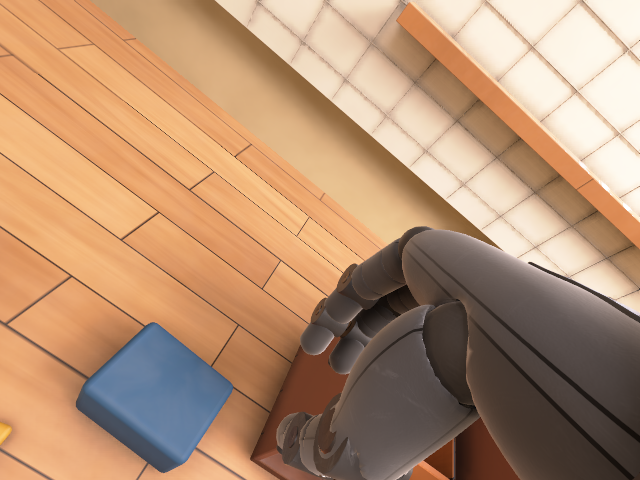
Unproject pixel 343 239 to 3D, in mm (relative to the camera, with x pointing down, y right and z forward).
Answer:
(-1, 53, 779)

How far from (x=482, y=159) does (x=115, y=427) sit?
3.886ft

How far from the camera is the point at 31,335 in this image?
36.3cm

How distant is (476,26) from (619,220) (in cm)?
69.2

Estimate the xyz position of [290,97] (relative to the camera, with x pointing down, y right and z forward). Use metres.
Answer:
(-0.572, -0.118, 1.376)

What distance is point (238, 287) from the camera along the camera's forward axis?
0.544m

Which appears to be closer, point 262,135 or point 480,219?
point 480,219

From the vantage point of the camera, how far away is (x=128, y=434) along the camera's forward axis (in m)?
0.325

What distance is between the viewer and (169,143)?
0.642 m

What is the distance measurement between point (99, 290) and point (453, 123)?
3.523 ft

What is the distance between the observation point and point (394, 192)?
4.811 feet

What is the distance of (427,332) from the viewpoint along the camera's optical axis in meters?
0.084

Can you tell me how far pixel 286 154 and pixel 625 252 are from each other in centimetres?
131.0

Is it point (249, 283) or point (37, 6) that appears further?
point (37, 6)

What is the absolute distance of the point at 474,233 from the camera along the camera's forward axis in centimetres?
145.9

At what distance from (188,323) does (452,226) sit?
1.265m

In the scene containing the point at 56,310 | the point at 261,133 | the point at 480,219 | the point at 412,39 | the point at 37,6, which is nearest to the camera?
the point at 56,310

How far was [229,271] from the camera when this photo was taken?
55.2cm

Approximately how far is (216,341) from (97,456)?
0.172 metres

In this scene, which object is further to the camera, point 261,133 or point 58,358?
point 261,133

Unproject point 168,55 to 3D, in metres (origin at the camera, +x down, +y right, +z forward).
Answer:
(-0.772, -0.634, 1.434)

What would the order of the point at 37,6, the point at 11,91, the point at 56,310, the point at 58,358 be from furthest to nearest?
1. the point at 37,6
2. the point at 11,91
3. the point at 56,310
4. the point at 58,358

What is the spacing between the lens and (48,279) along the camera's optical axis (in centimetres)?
40.2
